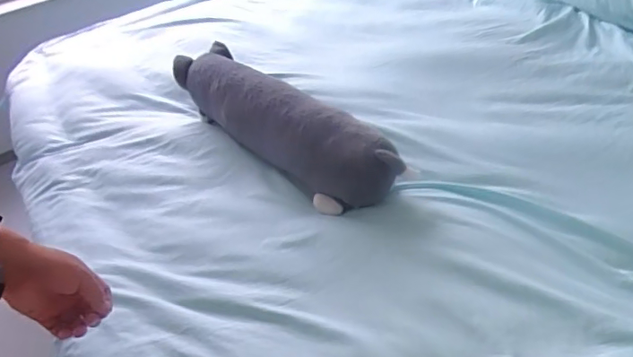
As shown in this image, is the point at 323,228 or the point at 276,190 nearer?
the point at 323,228

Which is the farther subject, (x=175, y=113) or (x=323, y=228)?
(x=175, y=113)

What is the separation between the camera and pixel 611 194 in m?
0.843

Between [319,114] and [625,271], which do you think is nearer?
[625,271]

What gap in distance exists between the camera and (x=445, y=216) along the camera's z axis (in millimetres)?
841

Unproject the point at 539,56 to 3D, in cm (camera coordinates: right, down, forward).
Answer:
(48.5, -26.7, 116.6)

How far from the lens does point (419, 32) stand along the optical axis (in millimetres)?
1354

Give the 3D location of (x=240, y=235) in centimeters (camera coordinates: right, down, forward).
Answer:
(-12.1, 9.1, 85.8)

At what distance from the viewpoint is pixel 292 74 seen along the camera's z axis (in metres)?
1.248

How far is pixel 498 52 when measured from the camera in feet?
3.911

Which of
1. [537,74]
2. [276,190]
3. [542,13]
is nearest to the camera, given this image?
[276,190]

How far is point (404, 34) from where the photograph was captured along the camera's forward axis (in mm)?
1362

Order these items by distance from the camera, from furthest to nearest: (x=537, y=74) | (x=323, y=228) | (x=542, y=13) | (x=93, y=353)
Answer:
(x=542, y=13) > (x=537, y=74) > (x=323, y=228) > (x=93, y=353)

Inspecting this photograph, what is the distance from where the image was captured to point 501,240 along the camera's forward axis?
78.6 centimetres

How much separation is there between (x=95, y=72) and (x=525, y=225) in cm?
108.4

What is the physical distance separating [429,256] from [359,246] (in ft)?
0.349

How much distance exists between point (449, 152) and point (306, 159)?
264mm

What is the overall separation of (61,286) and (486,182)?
0.666m

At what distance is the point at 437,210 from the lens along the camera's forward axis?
858 mm

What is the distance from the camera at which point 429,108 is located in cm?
109.6

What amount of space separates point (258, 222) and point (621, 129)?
66.4 cm

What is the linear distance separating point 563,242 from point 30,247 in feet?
2.241

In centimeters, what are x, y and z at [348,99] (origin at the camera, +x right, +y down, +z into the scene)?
(6.9, -17.2, 115.7)
